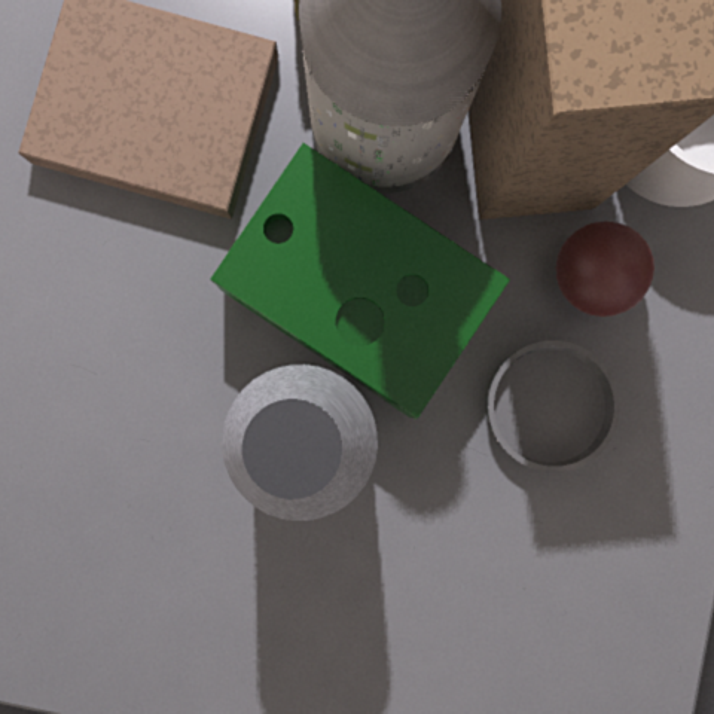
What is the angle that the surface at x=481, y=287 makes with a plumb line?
90°.
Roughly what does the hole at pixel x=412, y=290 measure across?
1.4 centimetres.
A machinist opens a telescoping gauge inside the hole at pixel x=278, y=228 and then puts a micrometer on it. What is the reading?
1.3 centimetres.
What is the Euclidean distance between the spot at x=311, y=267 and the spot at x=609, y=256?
12.8 centimetres.
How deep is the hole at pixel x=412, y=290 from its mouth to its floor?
0.4 centimetres.
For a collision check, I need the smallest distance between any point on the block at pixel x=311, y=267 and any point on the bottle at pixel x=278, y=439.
0.4 centimetres.
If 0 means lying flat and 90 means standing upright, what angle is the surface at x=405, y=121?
90°.
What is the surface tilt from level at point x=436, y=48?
60°.
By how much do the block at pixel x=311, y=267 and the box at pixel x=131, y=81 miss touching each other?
1.6 centimetres.
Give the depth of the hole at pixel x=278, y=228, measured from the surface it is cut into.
1.3 centimetres.
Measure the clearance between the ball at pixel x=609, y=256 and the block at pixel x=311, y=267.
2.6 centimetres.
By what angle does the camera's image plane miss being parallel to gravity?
87°.
